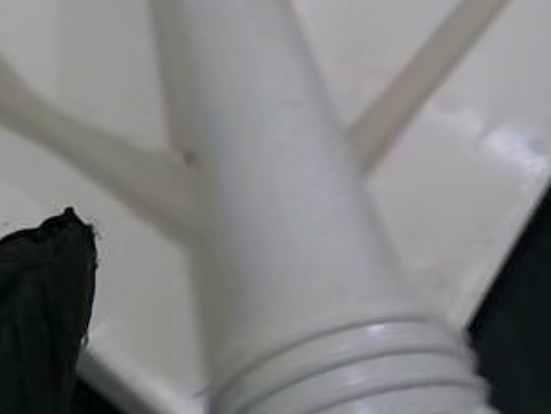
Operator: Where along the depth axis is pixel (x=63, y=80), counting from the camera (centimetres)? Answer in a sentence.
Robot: Pixel (x=63, y=80) has a depth from the camera of 24.3 centimetres.
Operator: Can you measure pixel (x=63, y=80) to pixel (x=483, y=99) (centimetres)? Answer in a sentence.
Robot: The 3D distance between pixel (x=63, y=80) and pixel (x=483, y=99) comes to 13.8 centimetres.
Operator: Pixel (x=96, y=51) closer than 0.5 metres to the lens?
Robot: Yes
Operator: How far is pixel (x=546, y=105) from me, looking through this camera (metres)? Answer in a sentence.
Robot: In this image, the depth of pixel (x=546, y=105) is roughly 0.222 metres.
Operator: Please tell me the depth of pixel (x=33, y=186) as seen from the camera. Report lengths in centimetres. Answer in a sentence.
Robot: The estimated depth of pixel (x=33, y=186) from the camera is 20.4 centimetres.
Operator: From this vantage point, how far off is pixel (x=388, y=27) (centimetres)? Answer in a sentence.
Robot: In camera coordinates, pixel (x=388, y=27) has a depth of 24.8 centimetres.
